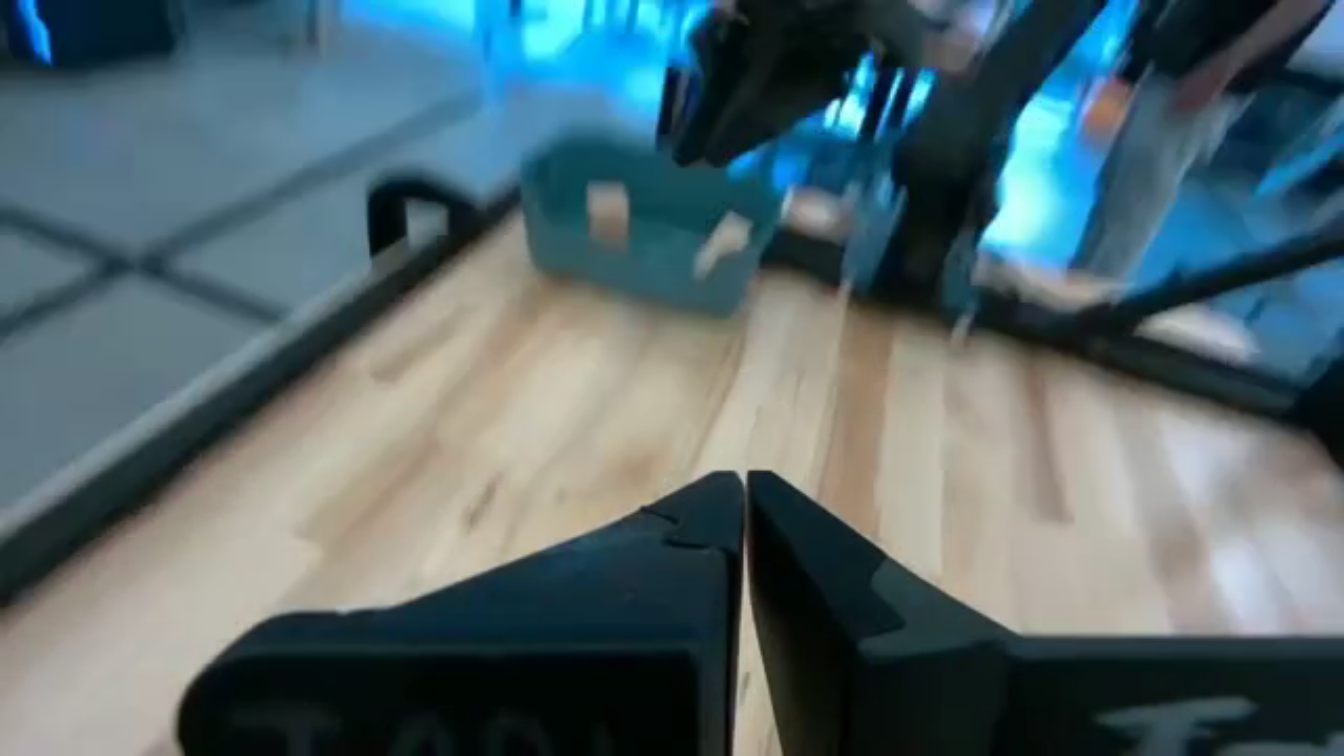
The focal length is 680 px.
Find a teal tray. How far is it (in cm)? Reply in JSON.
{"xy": [683, 198], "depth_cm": 61.6}
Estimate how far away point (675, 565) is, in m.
0.071
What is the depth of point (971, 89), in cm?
53.0
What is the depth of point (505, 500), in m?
0.377
